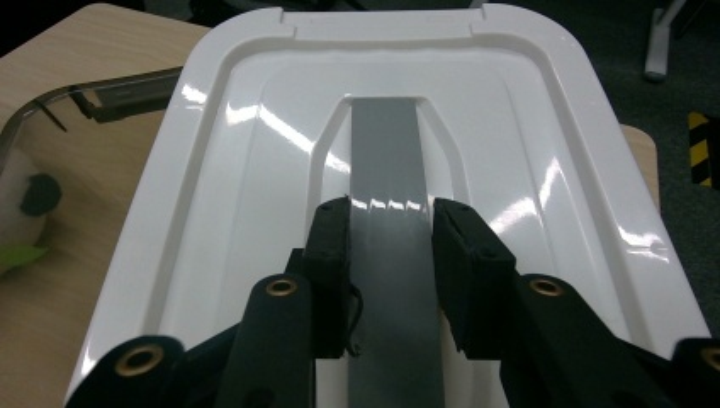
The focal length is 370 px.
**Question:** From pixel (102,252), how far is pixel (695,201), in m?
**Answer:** around 1.473 m

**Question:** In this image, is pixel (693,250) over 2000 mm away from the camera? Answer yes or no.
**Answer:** no

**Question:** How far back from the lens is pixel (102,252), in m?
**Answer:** around 0.325 m

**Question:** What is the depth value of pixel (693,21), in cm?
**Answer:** around 159.8 cm

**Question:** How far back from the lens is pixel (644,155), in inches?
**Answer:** around 14.8 in

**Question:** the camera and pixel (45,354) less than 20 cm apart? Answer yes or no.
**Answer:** no

